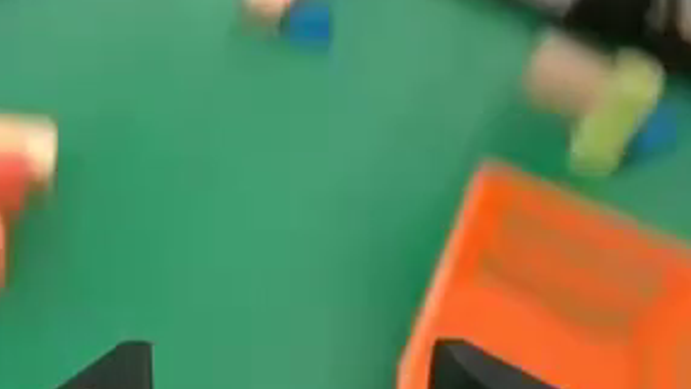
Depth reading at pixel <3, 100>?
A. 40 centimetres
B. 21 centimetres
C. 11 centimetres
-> A
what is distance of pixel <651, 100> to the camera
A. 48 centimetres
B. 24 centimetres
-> A
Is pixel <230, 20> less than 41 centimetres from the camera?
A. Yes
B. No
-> B
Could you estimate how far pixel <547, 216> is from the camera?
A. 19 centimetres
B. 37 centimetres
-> B
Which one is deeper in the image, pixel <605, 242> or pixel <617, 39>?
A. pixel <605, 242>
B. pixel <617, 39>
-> B
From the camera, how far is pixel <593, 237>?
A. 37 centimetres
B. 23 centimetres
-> A
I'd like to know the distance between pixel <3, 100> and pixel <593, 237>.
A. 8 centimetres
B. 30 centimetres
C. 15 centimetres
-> B
